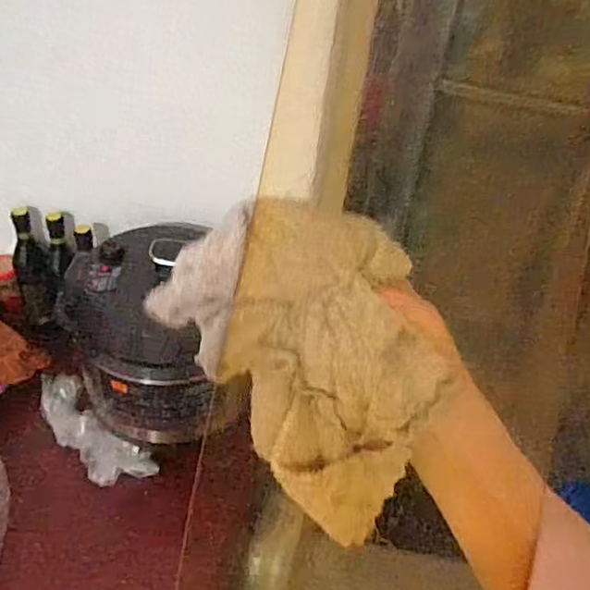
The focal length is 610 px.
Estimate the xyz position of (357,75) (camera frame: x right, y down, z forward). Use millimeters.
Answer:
(93, -327, 908)

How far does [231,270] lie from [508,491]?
0.21 m

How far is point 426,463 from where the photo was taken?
0.38 meters

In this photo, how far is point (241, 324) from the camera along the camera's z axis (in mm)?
308

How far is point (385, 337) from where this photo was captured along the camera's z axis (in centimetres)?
32.1

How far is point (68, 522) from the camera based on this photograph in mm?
1075

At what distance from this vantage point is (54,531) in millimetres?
1067

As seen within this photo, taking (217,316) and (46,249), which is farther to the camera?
(46,249)

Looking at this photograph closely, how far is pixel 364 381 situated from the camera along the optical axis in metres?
0.32

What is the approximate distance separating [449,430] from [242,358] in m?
0.15

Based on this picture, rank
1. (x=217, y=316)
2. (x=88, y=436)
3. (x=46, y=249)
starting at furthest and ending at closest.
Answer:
(x=46, y=249)
(x=88, y=436)
(x=217, y=316)

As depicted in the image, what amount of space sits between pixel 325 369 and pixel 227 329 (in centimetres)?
5.7

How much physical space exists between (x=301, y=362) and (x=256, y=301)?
42mm

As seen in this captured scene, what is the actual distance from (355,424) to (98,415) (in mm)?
720

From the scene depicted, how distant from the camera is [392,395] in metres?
0.33

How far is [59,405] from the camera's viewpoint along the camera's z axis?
1.02 metres

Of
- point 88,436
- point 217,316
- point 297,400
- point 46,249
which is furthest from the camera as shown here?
point 46,249

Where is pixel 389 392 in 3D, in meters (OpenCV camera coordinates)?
(0.050, 0.052, 0.324)

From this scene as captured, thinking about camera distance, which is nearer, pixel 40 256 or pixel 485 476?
pixel 485 476

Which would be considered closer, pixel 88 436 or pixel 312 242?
pixel 312 242

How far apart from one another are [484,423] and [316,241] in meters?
0.16

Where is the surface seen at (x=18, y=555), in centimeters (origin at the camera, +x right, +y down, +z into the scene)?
(-47.5, 44.6, 104.4)

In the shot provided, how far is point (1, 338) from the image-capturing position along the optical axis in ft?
3.41
